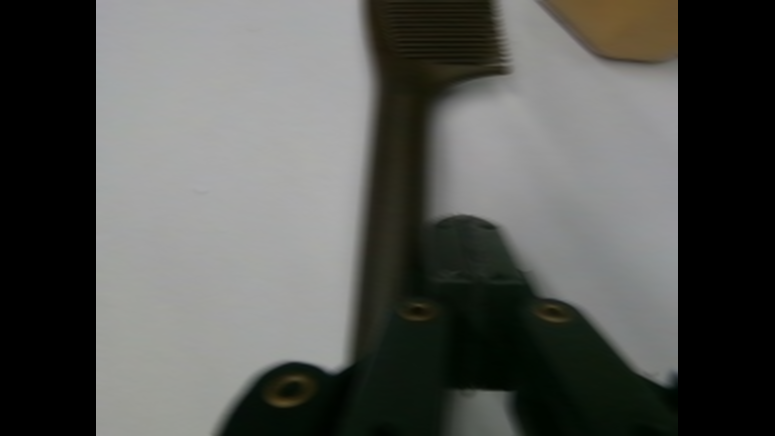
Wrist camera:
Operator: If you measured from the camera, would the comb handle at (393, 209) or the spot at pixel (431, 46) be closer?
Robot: comb handle at (393, 209)
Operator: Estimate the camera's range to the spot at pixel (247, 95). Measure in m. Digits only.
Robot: 0.153
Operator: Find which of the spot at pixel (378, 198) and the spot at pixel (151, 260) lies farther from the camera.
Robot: spot at pixel (151, 260)
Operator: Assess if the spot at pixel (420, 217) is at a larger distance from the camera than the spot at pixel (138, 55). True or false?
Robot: false
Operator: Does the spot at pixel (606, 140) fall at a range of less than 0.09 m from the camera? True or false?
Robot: false
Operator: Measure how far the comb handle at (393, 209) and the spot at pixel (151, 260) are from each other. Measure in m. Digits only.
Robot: 0.086
